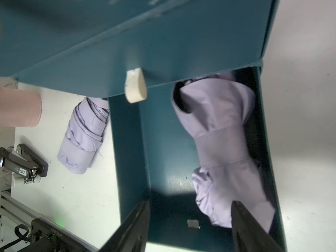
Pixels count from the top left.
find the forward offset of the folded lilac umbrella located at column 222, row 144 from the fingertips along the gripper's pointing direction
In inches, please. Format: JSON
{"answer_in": 2.0}
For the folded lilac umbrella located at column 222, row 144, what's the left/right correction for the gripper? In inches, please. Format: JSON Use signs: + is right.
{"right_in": 1.3}
